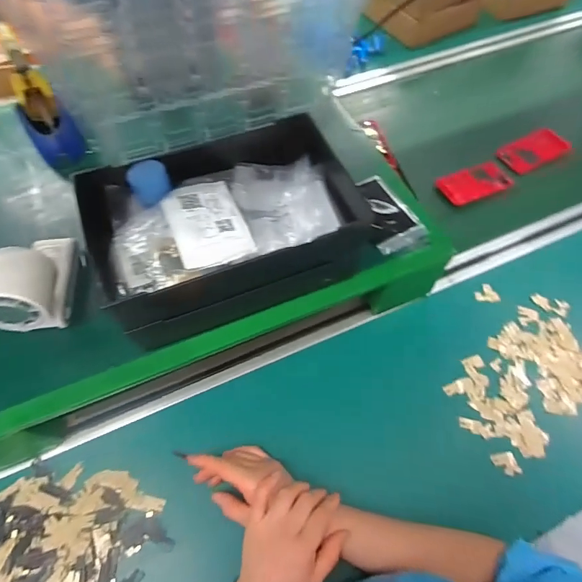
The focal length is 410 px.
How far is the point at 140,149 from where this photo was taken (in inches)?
16.11

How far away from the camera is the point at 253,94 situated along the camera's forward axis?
39.8 centimetres

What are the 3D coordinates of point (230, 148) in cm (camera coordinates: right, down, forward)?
(-7.2, -16.8, 47.9)

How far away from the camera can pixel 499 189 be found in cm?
67.9

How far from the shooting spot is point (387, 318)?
0.600 meters

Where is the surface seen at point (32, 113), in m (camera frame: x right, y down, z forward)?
(-0.328, -0.225, 0.515)

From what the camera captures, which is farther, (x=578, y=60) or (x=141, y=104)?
(x=578, y=60)

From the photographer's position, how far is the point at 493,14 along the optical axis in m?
0.915

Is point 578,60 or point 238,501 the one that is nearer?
point 238,501

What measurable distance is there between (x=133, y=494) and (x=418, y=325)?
0.421 meters

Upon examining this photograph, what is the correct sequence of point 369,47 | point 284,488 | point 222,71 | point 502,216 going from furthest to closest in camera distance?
point 369,47 → point 502,216 → point 284,488 → point 222,71

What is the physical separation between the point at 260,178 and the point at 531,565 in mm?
446

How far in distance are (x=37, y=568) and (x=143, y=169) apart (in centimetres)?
42.2

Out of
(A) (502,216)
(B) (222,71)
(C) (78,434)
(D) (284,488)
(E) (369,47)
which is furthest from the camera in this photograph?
(E) (369,47)

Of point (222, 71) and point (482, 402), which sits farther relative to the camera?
point (482, 402)

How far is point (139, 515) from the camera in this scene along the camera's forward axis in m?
0.448

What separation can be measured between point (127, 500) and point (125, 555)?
5.2 centimetres

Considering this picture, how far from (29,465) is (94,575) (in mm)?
146

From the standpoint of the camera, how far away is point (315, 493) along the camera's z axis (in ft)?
1.388

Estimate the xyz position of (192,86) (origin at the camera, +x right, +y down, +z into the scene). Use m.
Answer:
(-0.086, -0.179, 0.355)

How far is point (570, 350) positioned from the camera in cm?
54.2

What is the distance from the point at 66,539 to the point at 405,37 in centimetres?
103.4

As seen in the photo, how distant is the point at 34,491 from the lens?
453mm
